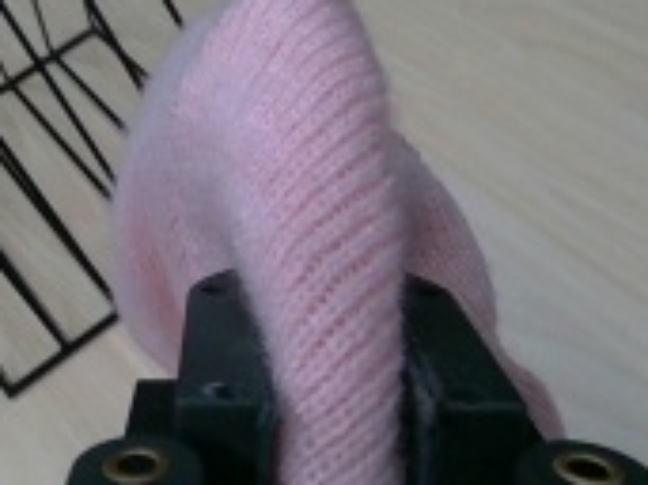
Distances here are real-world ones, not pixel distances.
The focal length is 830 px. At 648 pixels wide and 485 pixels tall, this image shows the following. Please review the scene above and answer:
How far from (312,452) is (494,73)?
1.229 ft

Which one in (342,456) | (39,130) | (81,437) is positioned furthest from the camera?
(39,130)

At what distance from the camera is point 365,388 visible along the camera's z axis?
0.270ft

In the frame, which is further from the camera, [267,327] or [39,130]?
[39,130]

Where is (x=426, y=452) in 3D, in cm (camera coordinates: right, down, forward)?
(1.0, 2.0, 8.0)

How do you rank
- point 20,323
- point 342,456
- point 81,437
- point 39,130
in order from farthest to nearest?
point 39,130 > point 20,323 > point 81,437 > point 342,456

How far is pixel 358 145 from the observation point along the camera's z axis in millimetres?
86

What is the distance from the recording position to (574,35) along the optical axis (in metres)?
0.44

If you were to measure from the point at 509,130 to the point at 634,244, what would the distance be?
82 mm

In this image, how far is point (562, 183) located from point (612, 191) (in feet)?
0.07

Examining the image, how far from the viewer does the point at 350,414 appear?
8.1 cm

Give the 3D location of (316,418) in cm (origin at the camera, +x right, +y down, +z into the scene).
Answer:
(-0.1, 1.7, 8.1)

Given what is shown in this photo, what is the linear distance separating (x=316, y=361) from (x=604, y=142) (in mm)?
346

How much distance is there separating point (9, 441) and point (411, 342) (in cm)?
30.7

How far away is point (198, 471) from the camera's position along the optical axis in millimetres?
69

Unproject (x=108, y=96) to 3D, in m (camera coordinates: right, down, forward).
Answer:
(-0.123, -0.083, 0.460)

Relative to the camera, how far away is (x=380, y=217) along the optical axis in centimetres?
8.6

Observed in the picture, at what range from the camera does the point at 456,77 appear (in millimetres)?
432

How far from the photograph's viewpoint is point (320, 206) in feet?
0.28

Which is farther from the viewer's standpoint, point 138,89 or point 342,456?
point 138,89

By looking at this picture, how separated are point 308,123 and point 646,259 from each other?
1.009 ft

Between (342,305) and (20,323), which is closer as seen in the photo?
(342,305)

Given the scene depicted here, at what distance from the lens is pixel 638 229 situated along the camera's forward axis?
0.37 metres
